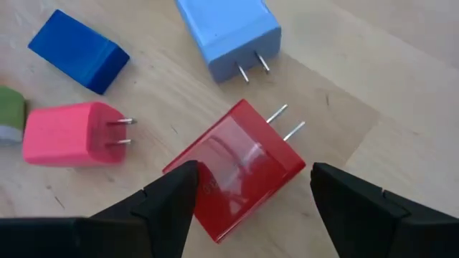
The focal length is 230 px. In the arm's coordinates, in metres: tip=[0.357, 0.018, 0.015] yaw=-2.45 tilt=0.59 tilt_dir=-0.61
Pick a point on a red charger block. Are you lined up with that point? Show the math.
Red charger block: at (247, 158)
Where the gripper would land: (253, 168)
Error right in the image ≈ -0.002 m
Error up in the image ≈ 0.004 m
Image right, in the arm's axes = (cos(yaw), sin(yaw)) = (cos(-2.45), sin(-2.45)) = (-0.770, -0.638)
Image up, in the arm's axes = (-sin(yaw), cos(yaw)) = (0.638, -0.770)
Move = error right × image right + error up × image up = -0.002 × (-0.770, -0.638) + 0.004 × (0.638, -0.770) = (0.004, -0.002) m
Target = tip + move = (0.357, 0.018) + (0.004, -0.002) = (0.361, 0.016) m
Length of the move = √(0.004² + (-0.002)²) = 0.004 m
Lined up (within 0.02 m)? 0.004 < 0.02, so yes
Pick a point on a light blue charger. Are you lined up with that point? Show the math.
Light blue charger: at (233, 25)
Where the gripper would land: (253, 168)
Error right in the image ≈ -0.008 m
Error up in the image ≈ 0.072 m
Image right, in the arm's axes = (cos(yaw), sin(yaw)) = (cos(-2.45), sin(-2.45)) = (-0.770, -0.638)
Image up, in the arm's axes = (-sin(yaw), cos(yaw)) = (0.638, -0.770)
Move = error right × image right + error up × image up = -0.008 × (-0.770, -0.638) + 0.072 × (0.638, -0.770) = (0.052, -0.050) m
Target = tip + move = (0.357, 0.018) + (0.052, -0.050) = (0.409, -0.032) m
Length of the move = √(0.052² + (-0.050)²) = 0.072 m
Lined up (within 0.02 m)? 0.072 ≥ 0.02, so no
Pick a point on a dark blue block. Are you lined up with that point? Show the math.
Dark blue block: at (72, 46)
Where the gripper would land: (253, 168)
Error right in the image ≈ -0.109 m
Error up in the image ≈ 0.074 m
Image right, in the arm's axes = (cos(yaw), sin(yaw)) = (cos(-2.45), sin(-2.45)) = (-0.770, -0.638)
Image up, in the arm's axes = (-sin(yaw), cos(yaw)) = (0.638, -0.770)
Move = error right × image right + error up × image up = -0.109 × (-0.770, -0.638) + 0.074 × (0.638, -0.770) = (0.131, 0.013) m
Target = tip + move = (0.357, 0.018) + (0.131, 0.013) = (0.488, 0.031) m
Length of the move = √(0.131² + 0.013²) = 0.132 m
Lined up (within 0.02 m)? 0.132 ≥ 0.02, so no
